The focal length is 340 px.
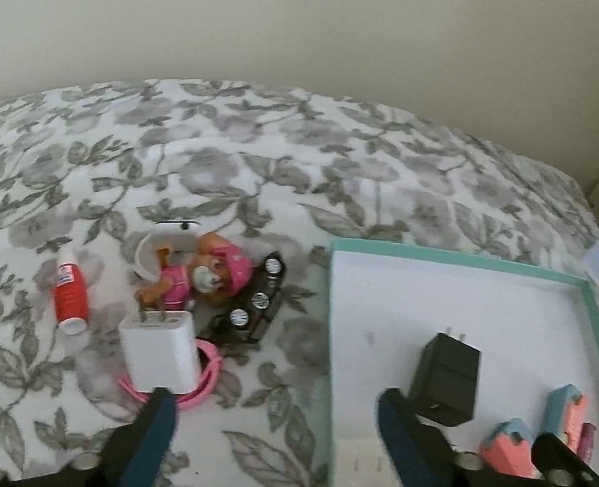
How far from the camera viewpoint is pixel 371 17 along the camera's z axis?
1.245 ft

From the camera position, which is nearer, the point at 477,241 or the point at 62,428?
the point at 62,428

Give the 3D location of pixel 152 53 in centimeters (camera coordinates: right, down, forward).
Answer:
(-20.7, -29.3, 42.2)

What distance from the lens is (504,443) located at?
17.0 centimetres

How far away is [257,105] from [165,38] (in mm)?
194

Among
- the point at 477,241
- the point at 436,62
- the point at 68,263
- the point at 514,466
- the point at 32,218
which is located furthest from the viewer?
the point at 436,62

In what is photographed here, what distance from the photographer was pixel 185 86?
1.350 feet

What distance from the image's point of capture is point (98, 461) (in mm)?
59

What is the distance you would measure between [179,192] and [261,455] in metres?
0.22

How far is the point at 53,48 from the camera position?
39.1 centimetres

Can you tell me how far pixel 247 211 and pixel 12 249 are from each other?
0.730ft

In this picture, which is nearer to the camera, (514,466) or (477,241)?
(514,466)

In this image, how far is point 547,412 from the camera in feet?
0.66

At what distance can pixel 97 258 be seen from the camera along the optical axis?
9.56 inches

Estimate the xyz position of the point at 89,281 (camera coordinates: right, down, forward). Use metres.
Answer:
(-0.162, 0.024, 0.229)

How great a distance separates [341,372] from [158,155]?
0.26 metres

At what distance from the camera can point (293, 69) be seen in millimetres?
444

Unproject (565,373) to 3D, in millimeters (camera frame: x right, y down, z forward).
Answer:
(250, 103, 230)

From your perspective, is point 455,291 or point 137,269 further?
point 455,291

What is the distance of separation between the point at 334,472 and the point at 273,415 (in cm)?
5.7

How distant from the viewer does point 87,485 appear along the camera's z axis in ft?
0.17

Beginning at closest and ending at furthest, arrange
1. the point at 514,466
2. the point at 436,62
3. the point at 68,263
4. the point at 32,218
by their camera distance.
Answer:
1. the point at 514,466
2. the point at 68,263
3. the point at 32,218
4. the point at 436,62

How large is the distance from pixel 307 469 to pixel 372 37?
48.4cm
